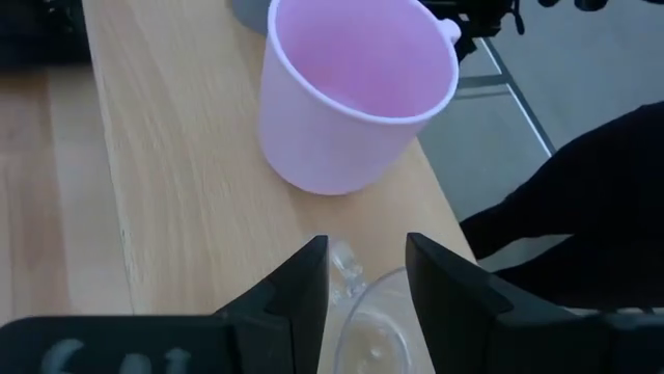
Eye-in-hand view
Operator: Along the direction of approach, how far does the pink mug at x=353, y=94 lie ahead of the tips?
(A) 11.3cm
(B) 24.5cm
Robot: A
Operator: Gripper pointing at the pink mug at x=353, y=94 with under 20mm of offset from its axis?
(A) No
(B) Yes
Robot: A
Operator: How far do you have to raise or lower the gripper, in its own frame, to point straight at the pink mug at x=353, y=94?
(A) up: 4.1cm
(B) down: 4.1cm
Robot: A
